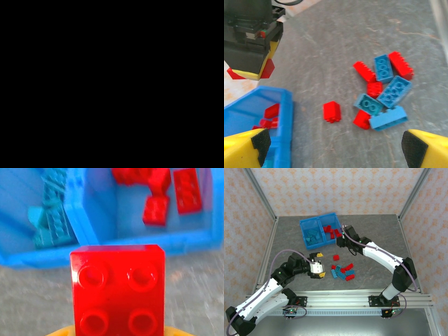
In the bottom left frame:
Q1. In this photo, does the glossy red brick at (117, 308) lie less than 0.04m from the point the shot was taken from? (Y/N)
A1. N

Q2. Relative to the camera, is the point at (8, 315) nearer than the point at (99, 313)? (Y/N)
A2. N

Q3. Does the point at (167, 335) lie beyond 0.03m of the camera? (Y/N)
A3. Y

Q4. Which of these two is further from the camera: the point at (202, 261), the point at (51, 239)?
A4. point at (51, 239)

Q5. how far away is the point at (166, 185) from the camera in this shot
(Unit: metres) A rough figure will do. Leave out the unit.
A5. 0.31

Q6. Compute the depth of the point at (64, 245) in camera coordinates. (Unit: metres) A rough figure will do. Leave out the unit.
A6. 0.34

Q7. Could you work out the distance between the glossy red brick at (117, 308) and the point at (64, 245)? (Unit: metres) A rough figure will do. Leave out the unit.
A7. 0.28

